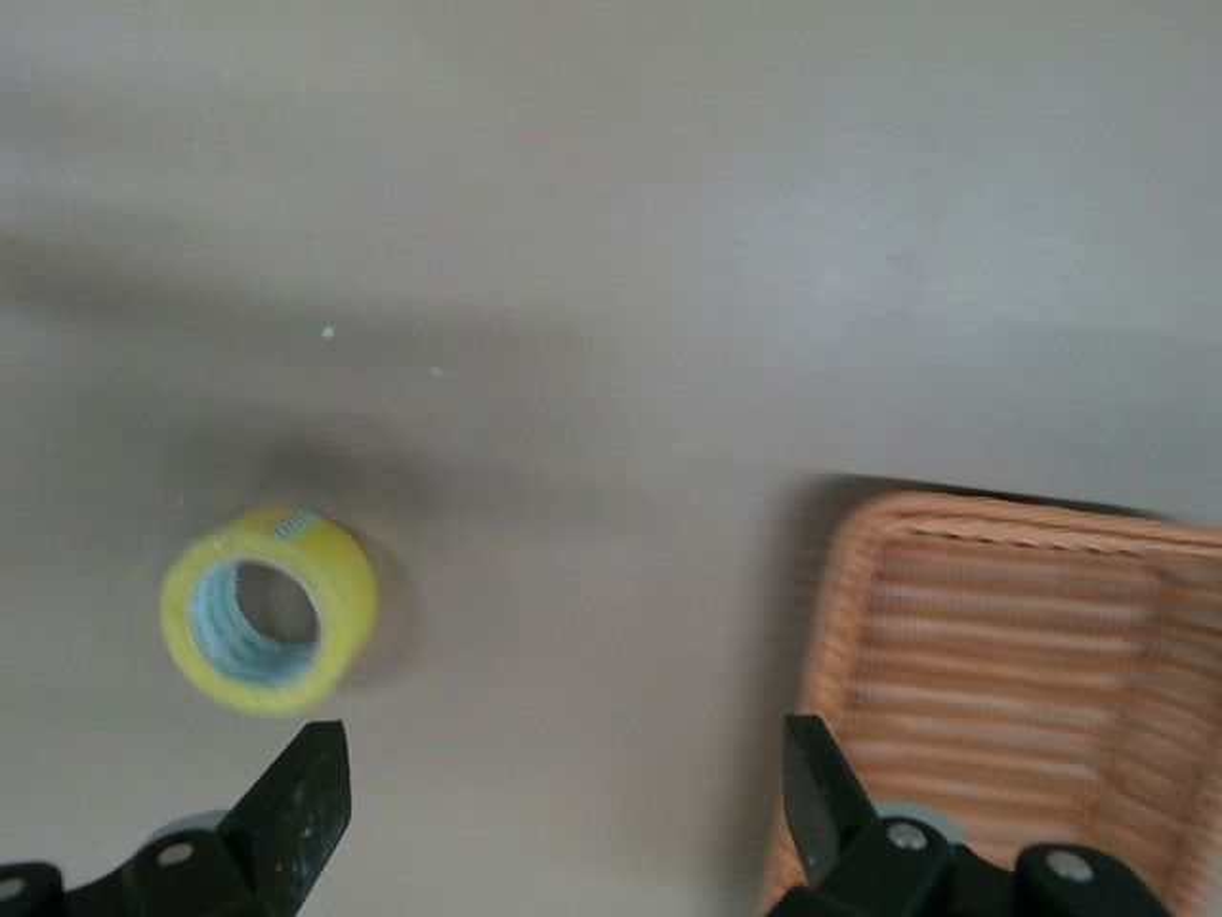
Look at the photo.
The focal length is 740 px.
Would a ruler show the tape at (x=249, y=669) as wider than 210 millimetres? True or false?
false
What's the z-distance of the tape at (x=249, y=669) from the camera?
Roughly 40.6 centimetres.
